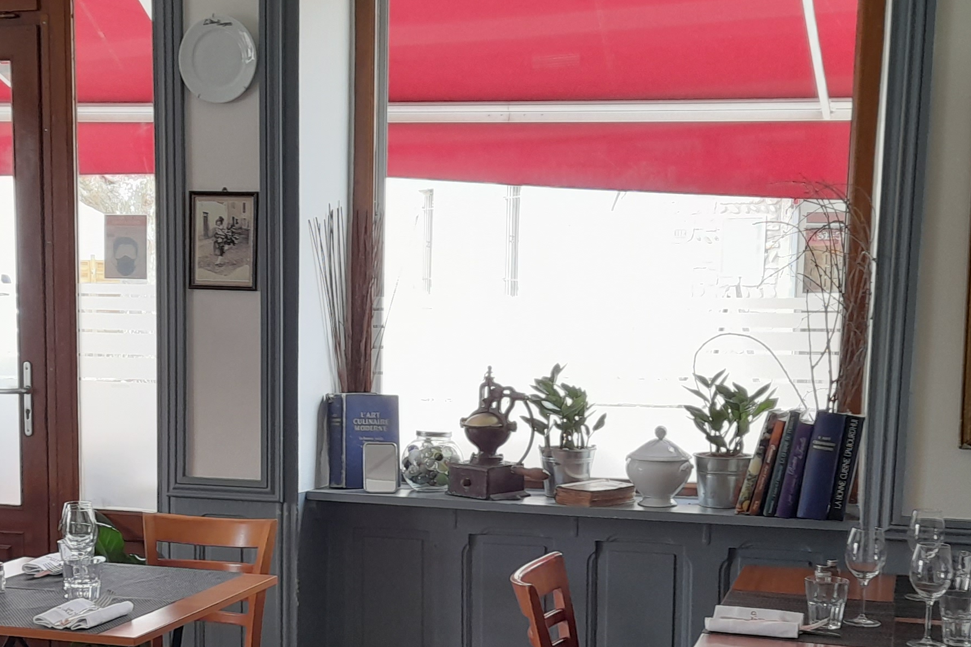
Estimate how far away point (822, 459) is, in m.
3.994
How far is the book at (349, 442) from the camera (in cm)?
459.6
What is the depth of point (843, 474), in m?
3.967
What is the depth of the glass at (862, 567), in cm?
324.3
